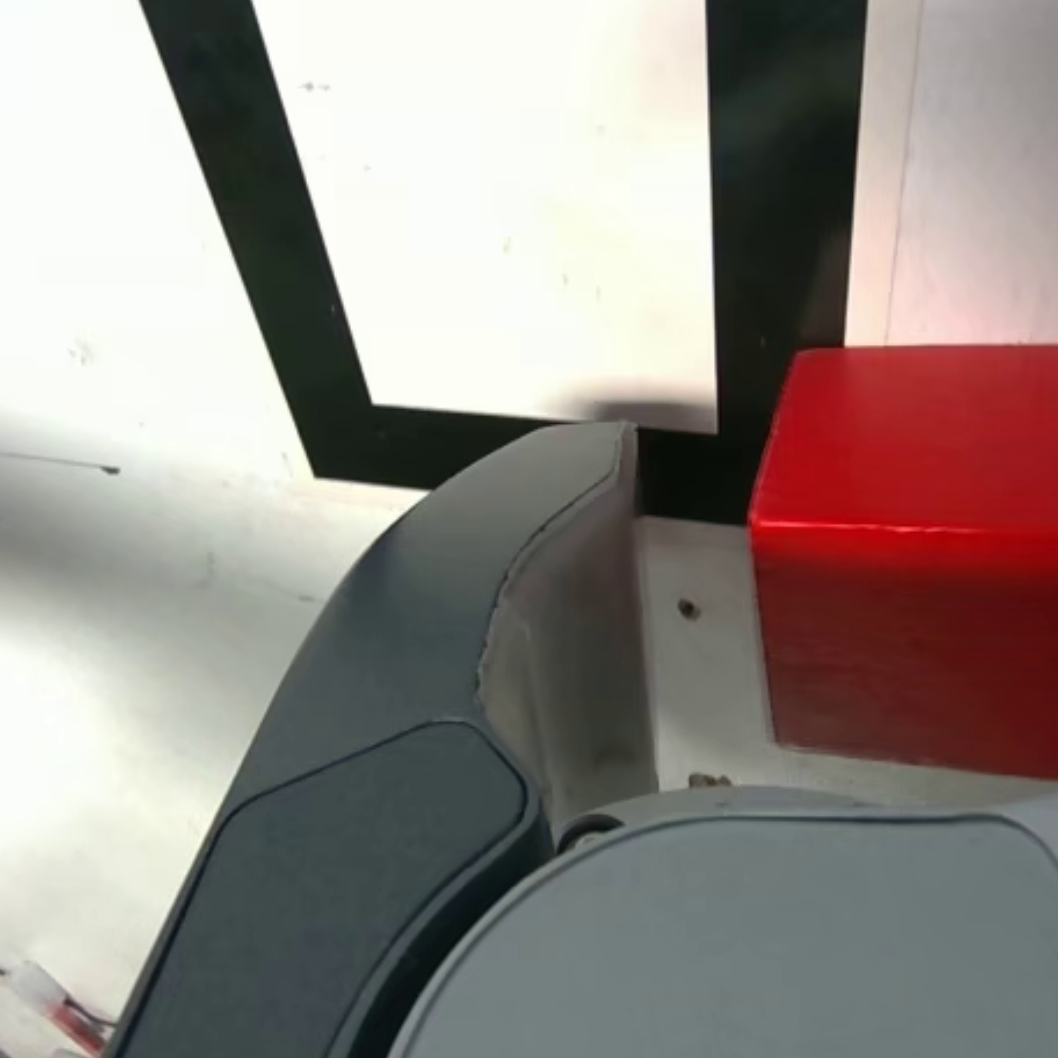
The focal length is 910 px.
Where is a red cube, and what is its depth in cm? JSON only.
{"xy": [952, 558], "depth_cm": 9.3}
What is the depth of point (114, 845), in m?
0.334
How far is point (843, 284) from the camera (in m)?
0.120
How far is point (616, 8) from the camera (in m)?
0.107
